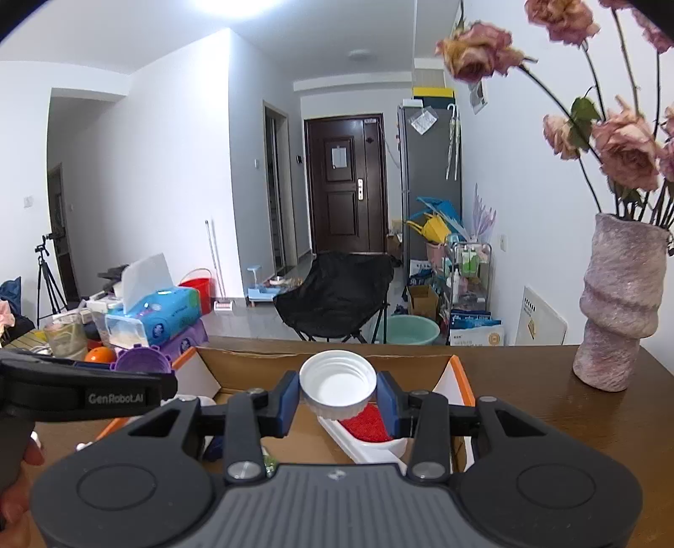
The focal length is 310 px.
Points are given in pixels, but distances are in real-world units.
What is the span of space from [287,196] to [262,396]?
411.0 cm

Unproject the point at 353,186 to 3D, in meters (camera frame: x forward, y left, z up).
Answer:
(4.447, -0.227, 1.748)

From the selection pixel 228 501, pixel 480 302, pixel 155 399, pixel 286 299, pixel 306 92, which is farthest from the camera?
pixel 306 92

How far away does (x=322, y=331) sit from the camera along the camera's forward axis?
1.454 metres

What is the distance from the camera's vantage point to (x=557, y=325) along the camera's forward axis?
0.917 metres

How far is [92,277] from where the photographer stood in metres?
3.191

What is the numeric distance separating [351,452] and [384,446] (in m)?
0.030

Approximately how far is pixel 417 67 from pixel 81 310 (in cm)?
377.4

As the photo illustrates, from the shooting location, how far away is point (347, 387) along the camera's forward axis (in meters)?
0.144

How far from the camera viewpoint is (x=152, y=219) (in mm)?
2731

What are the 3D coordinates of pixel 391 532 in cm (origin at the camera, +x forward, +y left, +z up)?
(4.0, -0.8, -3.6)

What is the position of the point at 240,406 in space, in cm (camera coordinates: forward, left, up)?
(8.4, 2.8, -3.0)

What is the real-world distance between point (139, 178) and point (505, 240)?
3323 mm

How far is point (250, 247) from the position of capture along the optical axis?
2.960 metres

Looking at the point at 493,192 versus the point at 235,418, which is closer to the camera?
the point at 235,418

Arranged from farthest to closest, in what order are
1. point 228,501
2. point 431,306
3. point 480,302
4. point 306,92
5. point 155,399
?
point 306,92 → point 431,306 → point 480,302 → point 155,399 → point 228,501

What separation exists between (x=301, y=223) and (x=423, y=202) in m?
2.335

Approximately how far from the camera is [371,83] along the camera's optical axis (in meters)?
3.589

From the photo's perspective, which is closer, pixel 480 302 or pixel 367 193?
pixel 480 302

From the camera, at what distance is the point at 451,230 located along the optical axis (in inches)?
91.36

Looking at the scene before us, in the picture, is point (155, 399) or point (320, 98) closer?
point (155, 399)

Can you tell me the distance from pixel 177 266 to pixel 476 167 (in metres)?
2.848

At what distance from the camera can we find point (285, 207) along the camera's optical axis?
12.798ft
